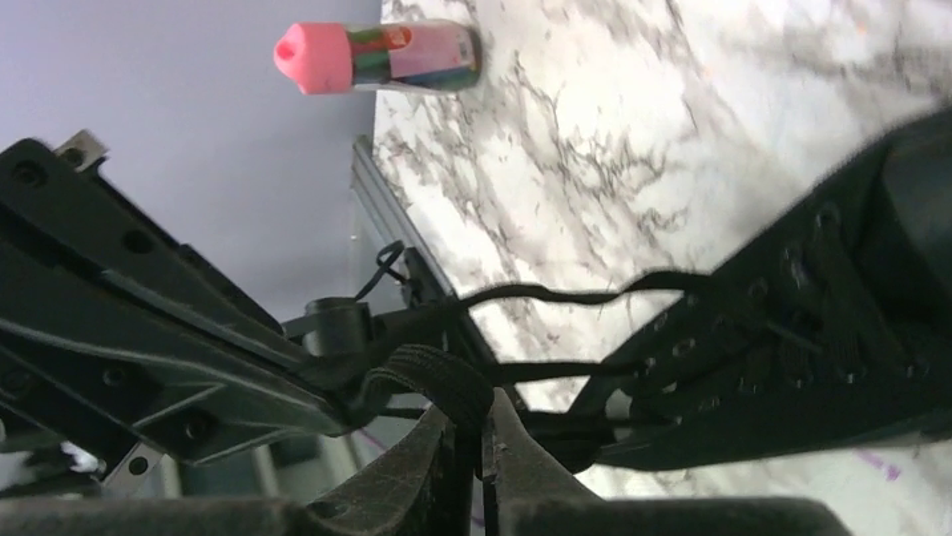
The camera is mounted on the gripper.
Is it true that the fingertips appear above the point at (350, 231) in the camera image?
No.
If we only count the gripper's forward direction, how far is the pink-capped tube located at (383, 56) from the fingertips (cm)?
About 28.8 centimetres along the axis.
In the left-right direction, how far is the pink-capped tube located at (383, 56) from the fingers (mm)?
68 millimetres to the left, approximately.
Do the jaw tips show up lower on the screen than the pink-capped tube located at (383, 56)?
Yes.
